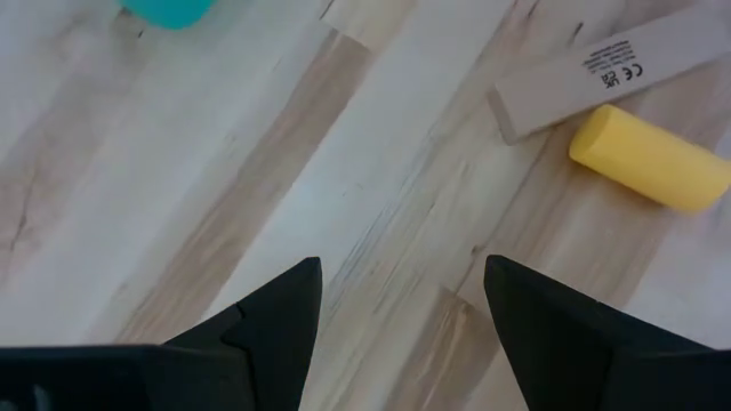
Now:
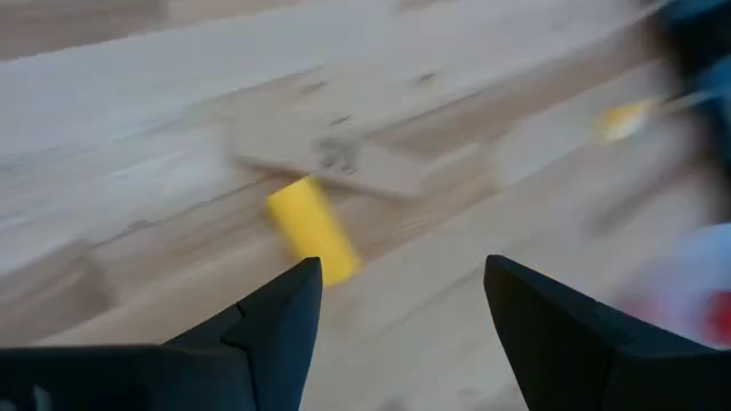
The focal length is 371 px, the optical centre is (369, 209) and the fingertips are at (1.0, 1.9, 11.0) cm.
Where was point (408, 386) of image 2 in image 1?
out of view
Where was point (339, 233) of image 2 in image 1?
[675, 137]
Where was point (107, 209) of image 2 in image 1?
[444, 251]
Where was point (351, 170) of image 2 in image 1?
[636, 71]
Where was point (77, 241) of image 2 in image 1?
[442, 292]
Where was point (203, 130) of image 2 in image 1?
[467, 129]
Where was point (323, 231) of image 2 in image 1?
[668, 146]
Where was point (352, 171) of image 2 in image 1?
[639, 71]
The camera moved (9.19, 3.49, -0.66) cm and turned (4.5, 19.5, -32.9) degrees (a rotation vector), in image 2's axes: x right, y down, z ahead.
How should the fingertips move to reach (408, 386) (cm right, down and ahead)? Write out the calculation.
Same point in image 1: out of view, so can't triangulate
Depth ≈ 25.2 cm
Right of the camera = (x - centre x) * depth / focal length = (408 - 369) * 25.2 / 371 = 2.6 cm
Down from the camera = (y - centre y) * depth / focal length = (386 - 209) * 25.2 / 371 = 12.0 cm
From the fingertips = (right, down, depth) - fingertips = (2.6, 12.0, 25.2) - (1.0, 1.9, 11.0) = (1.6, 10.1, 14.2) cm
If I closed now, would that point be between the fingertips? no
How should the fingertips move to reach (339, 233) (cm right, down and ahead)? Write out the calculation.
Same point in image 1: (675, 137)
Lens distortion: small
With the camera's turn undone = (675, 137) rotated by (-4.5, -19.5, 32.9) degrees = (495, 290)
Disparity in x = 495 - 339 = 156 px
Pixels from centre = 495 - 369 = 126 px
Depth = (focal length * move right - pixels from centre * move ahead) / disparity = (371 * 9.19 - 126 * (-0.66)) / 156 = (3409.49 - (-83.16)) / 156 = 3492.65 / 156 = 22.4 cm
Right of the camera = (x - centre x) * depth / focal length = (339 - 369) * 22.4 / 371 = -1.8 cm
Down from the camera = (y - centre y) * depth / focal length = (233 - 209) * 22.4 / 371 = 1.4 cm
From the fingertips = (right, down, depth) - fingertips = (-1.8, 1.4, 22.4) - (1.0, 1.9, 11.0) = (-2.8, -0.5, 11.4) cm
If I closed now, would that point be between the fingertips? no
